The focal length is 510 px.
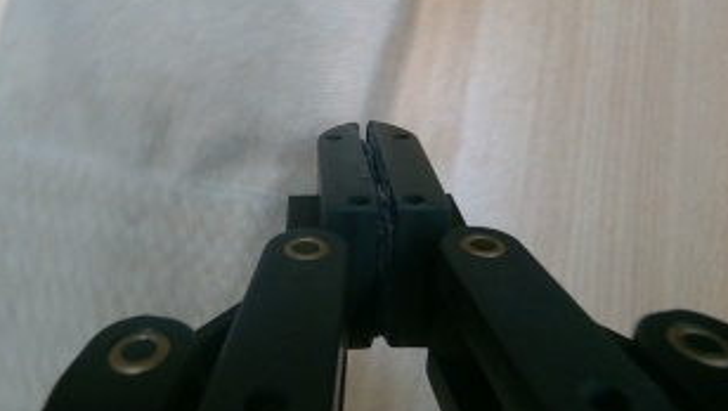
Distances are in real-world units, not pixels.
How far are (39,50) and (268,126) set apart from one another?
0.058 m

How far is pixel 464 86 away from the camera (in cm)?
13.1

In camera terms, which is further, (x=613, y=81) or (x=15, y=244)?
(x=613, y=81)

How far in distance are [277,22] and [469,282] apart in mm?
84

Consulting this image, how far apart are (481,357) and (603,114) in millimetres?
99

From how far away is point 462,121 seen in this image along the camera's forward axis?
129 mm

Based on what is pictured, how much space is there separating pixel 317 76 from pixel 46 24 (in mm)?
65

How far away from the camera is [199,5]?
11.8 centimetres

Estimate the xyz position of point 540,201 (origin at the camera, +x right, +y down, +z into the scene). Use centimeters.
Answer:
(4.3, -0.1, 13.0)

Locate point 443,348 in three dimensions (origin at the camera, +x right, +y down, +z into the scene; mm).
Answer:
(12, 22, 81)

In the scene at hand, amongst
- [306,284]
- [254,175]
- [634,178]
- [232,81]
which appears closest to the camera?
[306,284]

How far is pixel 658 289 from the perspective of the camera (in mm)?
133

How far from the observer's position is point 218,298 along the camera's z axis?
85 mm

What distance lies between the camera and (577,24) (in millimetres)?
140

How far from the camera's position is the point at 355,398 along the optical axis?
0.114m

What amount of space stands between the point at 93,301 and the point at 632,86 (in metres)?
0.140

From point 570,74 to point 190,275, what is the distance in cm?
10.9

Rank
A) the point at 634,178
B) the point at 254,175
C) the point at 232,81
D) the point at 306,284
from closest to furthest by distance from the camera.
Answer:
the point at 306,284 → the point at 254,175 → the point at 232,81 → the point at 634,178

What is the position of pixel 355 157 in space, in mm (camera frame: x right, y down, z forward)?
(-2, -9, 93)

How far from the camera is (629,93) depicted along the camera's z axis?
0.140 metres

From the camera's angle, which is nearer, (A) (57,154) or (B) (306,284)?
(B) (306,284)

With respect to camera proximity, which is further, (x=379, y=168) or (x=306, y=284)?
(x=379, y=168)

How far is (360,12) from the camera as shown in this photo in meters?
0.127
